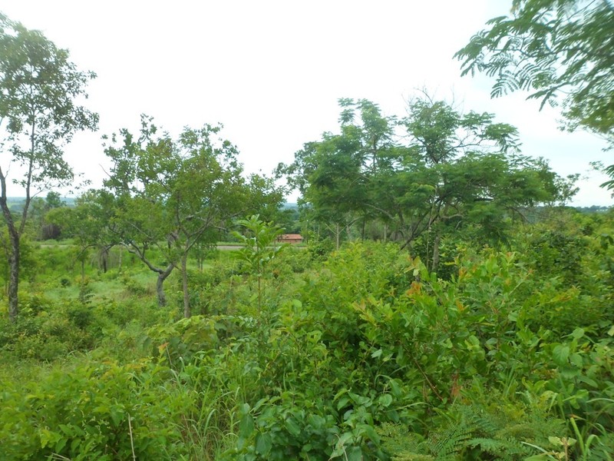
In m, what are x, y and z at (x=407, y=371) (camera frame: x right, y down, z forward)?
(0.45, 0.63, 1.82)

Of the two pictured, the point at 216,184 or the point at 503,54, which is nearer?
the point at 503,54

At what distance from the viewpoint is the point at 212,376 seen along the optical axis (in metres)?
2.41

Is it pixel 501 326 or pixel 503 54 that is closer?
pixel 501 326

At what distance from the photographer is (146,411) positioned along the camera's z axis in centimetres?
175

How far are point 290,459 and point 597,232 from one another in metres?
3.20

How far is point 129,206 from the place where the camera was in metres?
7.73

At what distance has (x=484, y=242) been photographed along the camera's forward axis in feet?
25.5

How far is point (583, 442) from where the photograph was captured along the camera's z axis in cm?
133

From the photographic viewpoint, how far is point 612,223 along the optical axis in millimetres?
2898

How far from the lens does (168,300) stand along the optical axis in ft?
35.3

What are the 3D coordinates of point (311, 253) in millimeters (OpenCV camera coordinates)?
(161, 729, 13086)

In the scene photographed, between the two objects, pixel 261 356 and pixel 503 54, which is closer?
pixel 261 356

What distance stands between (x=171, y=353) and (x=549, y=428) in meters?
2.53

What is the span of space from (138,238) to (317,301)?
303 inches

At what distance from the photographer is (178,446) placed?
186 cm

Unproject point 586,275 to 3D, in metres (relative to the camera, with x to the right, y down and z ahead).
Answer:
(1.90, 0.30, 2.76)

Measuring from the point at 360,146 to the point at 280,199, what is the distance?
3.20 meters

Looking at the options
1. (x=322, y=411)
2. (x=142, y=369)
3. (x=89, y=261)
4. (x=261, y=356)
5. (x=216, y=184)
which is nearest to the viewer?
(x=322, y=411)

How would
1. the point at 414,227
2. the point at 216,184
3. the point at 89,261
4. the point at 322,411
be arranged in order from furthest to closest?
the point at 89,261 > the point at 414,227 > the point at 216,184 > the point at 322,411

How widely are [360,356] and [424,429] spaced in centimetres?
45

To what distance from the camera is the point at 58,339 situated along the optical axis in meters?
7.02

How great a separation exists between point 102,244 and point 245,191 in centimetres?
622
